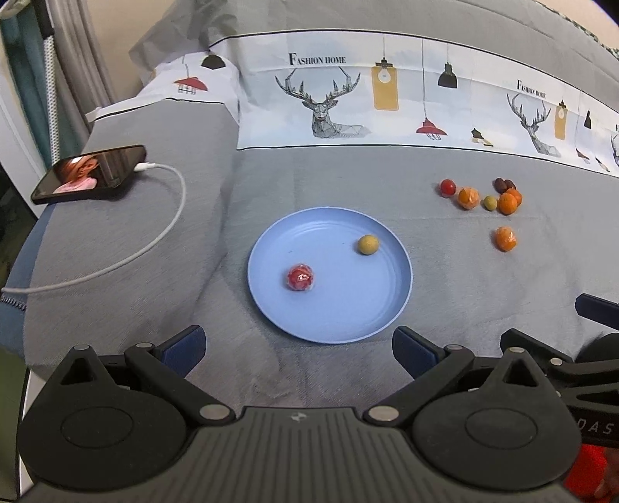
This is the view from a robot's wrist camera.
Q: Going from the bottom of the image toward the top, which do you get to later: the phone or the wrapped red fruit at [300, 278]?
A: the phone
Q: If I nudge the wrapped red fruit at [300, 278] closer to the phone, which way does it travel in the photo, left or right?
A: left
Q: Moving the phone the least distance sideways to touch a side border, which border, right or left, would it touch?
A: left
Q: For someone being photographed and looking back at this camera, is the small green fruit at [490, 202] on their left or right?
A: left
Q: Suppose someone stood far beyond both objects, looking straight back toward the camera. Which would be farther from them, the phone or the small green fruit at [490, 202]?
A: the phone
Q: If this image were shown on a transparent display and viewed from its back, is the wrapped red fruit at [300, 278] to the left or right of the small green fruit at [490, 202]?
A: right
